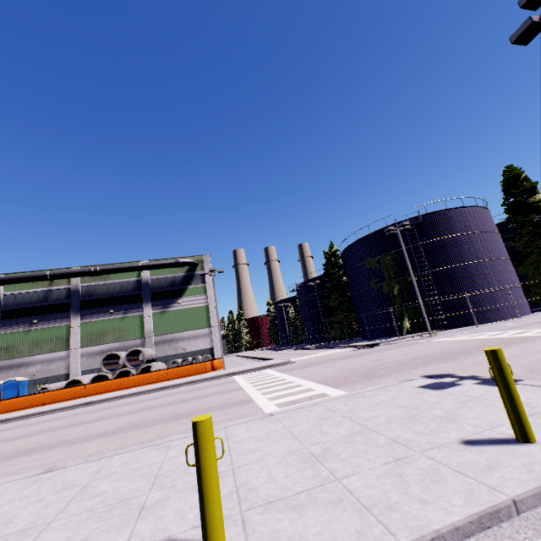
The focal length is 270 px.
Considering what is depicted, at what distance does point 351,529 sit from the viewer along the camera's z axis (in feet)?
8.44

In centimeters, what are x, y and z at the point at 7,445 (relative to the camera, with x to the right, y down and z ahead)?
(-1027, 684, 1055)

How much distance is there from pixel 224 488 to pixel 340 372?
10939mm

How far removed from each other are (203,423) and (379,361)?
1437cm

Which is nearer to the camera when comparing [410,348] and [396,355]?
[396,355]

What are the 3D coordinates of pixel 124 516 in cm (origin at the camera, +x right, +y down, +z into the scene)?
(-190, 320, 352)

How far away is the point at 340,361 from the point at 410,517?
54.0ft

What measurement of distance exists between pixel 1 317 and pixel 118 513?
39.8 m

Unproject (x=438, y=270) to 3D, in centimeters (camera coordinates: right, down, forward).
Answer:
(1731, -4, 2791)

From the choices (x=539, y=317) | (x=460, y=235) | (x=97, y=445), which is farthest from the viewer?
(x=460, y=235)

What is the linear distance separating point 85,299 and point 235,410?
3202 cm

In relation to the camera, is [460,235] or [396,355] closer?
[396,355]

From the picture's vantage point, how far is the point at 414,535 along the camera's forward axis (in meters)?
2.37

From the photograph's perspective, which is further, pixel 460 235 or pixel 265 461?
pixel 460 235

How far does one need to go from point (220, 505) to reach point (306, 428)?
3330 millimetres

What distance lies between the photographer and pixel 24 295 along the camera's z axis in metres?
32.2

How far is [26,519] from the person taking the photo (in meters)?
3.90

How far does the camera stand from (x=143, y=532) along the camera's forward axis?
3.12m

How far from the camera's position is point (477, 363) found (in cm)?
992

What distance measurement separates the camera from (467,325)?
26234mm

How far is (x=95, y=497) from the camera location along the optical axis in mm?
4203

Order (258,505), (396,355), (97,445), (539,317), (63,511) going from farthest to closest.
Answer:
(539,317), (396,355), (97,445), (63,511), (258,505)

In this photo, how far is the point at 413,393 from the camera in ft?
21.9
